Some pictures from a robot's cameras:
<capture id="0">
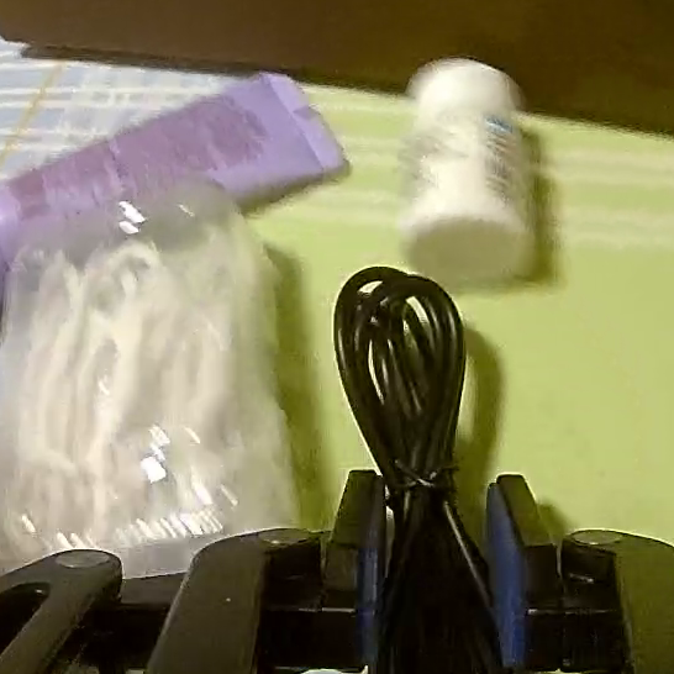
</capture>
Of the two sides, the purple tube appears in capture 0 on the left.
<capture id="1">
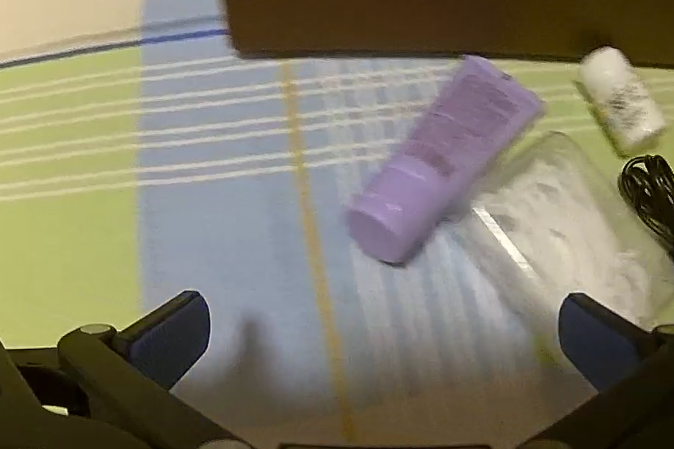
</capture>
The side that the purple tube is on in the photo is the right.
